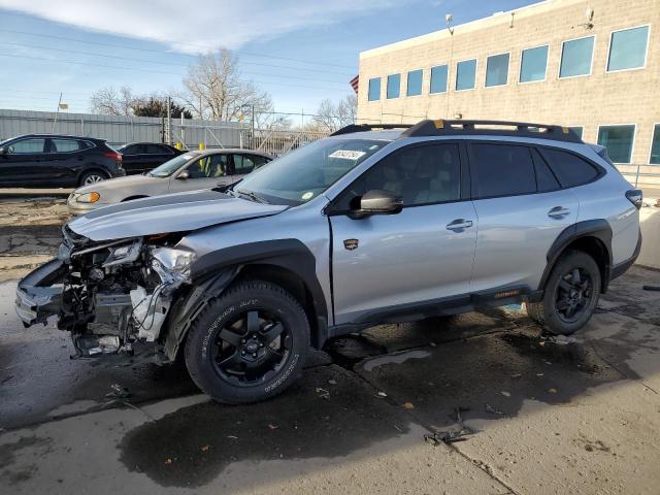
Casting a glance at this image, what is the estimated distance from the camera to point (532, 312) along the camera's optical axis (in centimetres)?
492

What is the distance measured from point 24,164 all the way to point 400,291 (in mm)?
12432

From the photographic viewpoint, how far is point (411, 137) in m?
4.00

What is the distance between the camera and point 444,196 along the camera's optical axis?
13.1ft

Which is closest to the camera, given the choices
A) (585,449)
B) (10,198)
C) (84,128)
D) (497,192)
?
(585,449)

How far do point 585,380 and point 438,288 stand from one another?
131 cm

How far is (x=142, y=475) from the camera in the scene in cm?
266

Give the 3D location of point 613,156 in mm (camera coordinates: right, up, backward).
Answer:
(12732, 4105, -23500)

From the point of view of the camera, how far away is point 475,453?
2.95m

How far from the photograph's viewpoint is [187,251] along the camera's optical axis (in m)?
3.09

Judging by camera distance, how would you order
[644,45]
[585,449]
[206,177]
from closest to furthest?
[585,449] < [206,177] < [644,45]

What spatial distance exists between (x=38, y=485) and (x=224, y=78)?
6149 cm

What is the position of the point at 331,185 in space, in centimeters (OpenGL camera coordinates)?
(1, 44, -366)

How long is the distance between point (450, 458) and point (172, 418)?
1.67m

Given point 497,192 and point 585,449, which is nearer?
point 585,449

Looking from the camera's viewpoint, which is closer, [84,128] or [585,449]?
[585,449]

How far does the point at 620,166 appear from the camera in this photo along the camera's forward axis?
22797 millimetres

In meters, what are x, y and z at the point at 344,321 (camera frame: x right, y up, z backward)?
(0.10, -0.52, -3.66)

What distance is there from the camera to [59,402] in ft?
11.0

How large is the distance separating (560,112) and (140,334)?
86.1ft

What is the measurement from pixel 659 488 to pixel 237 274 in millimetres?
2578

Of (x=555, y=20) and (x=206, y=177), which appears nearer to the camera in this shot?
(x=206, y=177)

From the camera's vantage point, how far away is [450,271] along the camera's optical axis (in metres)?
3.96
